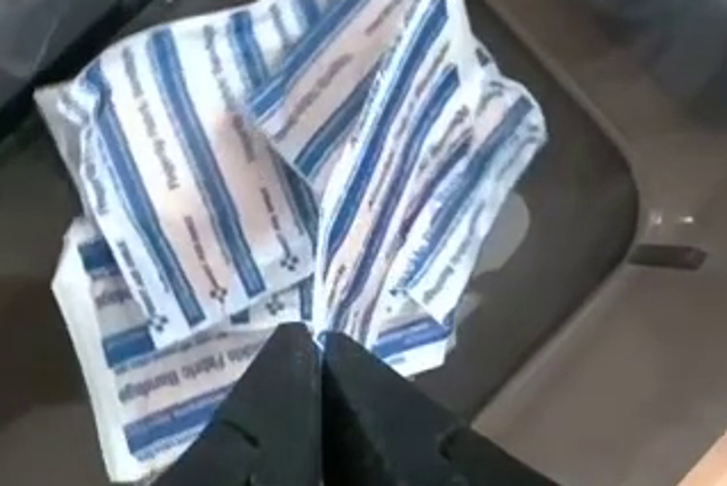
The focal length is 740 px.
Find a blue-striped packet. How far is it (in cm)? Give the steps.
Position in the image: (201, 211)
Edge pixels: (171, 23), (287, 286)
Size in pixels = √((287 − 171)² + (286 − 23)²) = 287 px
Actual size ≈ 6.3 cm
Distance from the camera = focal length × actual size ÷ size in pixels = 740 × 6.3 ÷ 287 = 16.2 cm
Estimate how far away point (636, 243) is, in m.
0.19
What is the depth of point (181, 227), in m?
0.16
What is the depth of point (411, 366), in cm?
15.8
